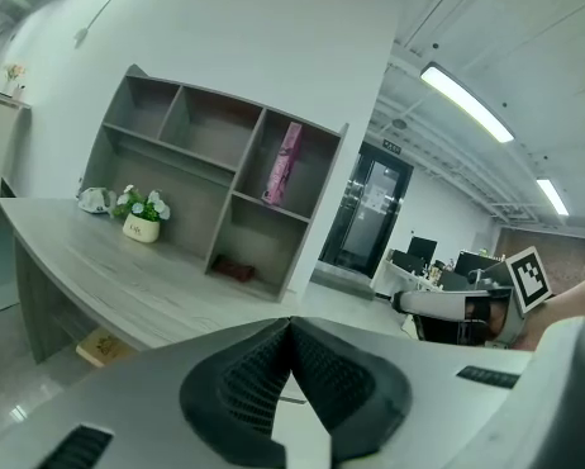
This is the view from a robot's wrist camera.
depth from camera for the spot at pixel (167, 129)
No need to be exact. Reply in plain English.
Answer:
53 cm from the camera.
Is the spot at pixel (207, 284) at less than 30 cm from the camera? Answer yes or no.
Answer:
no
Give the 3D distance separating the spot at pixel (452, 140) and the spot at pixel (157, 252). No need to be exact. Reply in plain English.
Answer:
roughly 359 cm
